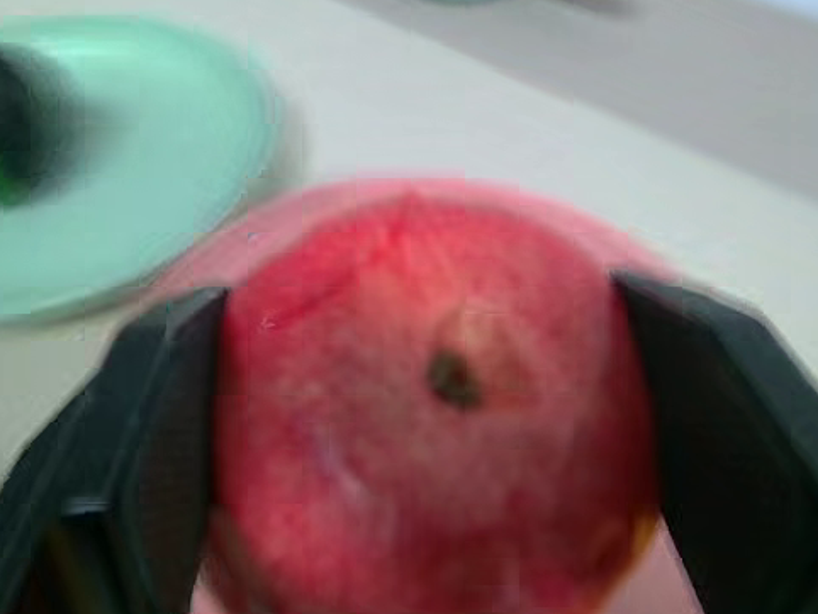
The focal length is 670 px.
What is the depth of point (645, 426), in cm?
8.3
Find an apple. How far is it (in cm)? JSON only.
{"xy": [437, 489], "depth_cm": 7.5}
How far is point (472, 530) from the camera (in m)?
0.073
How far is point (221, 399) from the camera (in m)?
0.085
